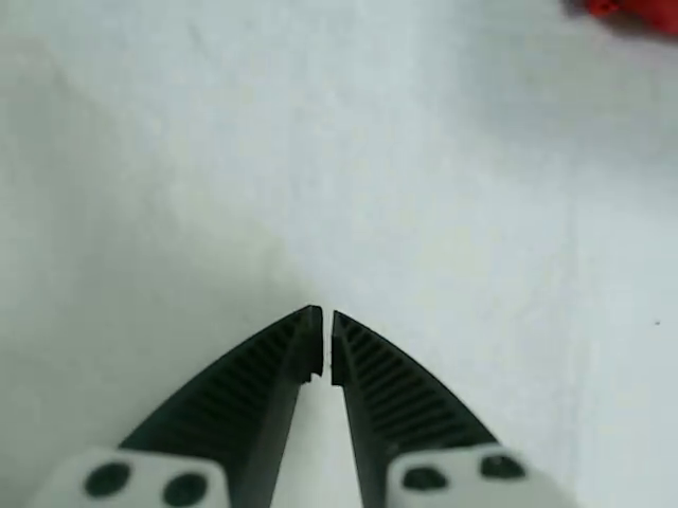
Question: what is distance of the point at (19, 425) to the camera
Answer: 13.3 centimeters

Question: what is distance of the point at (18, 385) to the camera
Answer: 13.4 centimeters

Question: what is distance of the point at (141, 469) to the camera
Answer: 7.3 centimeters

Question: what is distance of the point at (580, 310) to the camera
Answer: 14.7 centimeters

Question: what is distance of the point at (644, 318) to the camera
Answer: 14.8 centimeters

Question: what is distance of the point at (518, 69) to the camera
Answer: 15.4 centimeters

